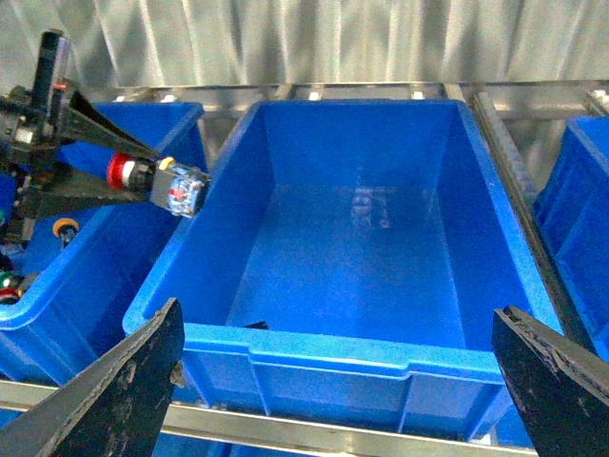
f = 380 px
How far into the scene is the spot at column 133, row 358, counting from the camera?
77 millimetres
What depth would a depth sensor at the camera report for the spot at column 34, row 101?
240 millimetres
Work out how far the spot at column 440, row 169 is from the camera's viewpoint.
716 millimetres
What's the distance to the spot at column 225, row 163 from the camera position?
539 millimetres
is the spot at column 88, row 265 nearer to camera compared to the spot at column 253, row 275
yes
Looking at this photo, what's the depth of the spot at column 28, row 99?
242 millimetres
